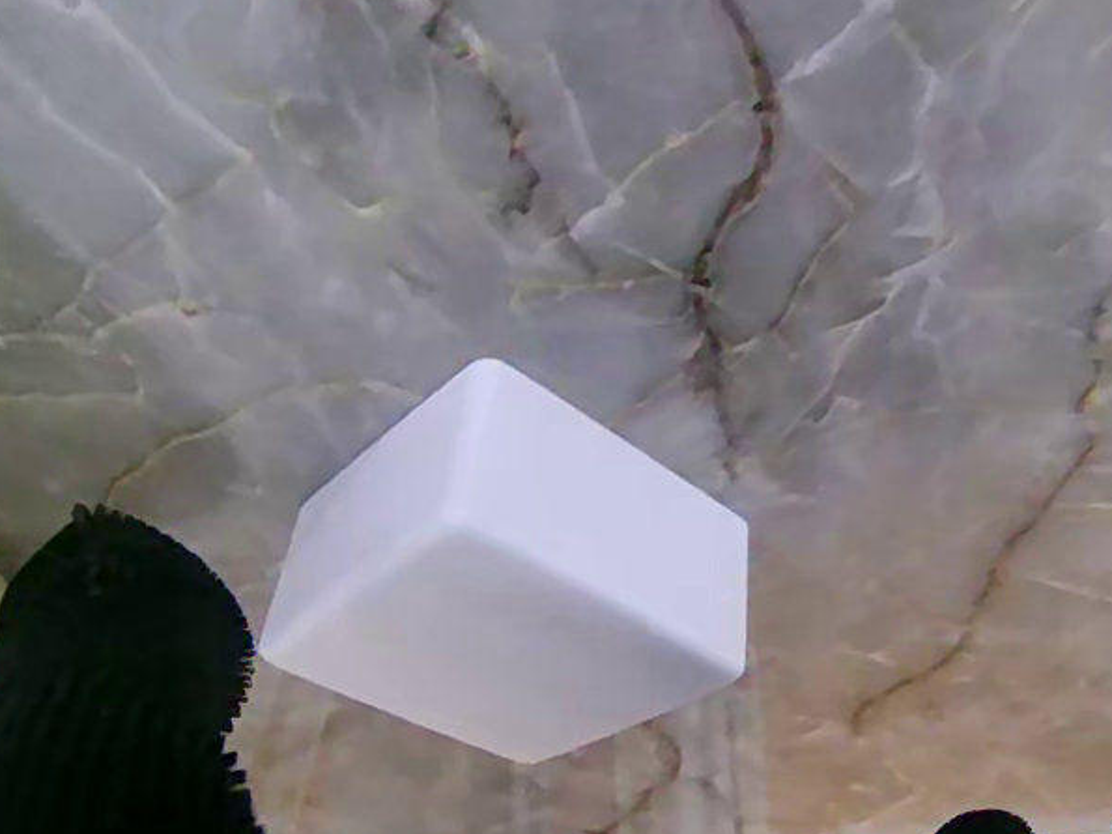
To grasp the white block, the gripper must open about 7.6 cm.
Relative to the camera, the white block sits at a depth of 14.3 cm.
